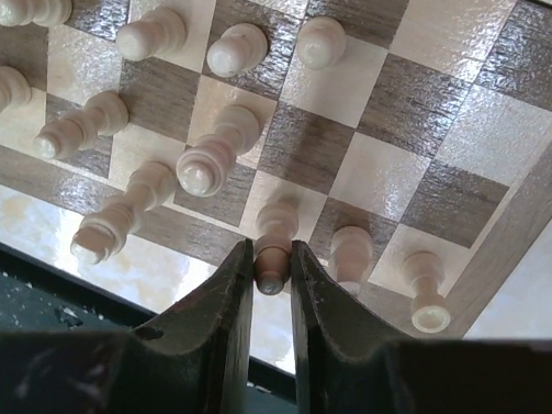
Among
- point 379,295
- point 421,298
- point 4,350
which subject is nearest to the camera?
point 4,350

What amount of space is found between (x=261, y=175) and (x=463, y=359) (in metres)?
0.146

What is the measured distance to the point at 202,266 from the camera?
23.7 centimetres

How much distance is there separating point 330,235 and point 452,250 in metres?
0.050

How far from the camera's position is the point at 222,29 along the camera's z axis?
0.490 ft

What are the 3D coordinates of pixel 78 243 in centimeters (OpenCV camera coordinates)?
(-6.3, 1.2, 13.8)

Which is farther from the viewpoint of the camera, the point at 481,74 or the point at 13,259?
the point at 13,259

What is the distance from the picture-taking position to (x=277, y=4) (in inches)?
5.60

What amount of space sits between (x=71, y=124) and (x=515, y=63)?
14.9 centimetres

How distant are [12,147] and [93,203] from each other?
1.69 inches

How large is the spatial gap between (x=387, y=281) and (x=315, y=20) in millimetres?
113

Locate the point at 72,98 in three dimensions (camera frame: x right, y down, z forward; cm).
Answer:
(-8.3, -4.4, 17.4)

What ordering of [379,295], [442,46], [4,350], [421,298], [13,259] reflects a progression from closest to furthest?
1. [4,350]
2. [442,46]
3. [421,298]
4. [379,295]
5. [13,259]

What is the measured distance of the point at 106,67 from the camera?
0.541ft

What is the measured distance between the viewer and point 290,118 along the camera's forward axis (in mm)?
161

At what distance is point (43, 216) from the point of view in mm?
242

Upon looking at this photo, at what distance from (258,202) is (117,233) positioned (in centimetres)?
5.9

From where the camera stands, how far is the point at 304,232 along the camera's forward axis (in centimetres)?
18.4

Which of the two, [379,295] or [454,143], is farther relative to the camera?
[379,295]

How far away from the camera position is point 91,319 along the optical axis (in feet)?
0.890

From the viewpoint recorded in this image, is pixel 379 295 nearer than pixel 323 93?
No

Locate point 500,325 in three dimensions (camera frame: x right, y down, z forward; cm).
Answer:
(11.6, 6.1, 21.9)

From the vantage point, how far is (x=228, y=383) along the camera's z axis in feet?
0.239
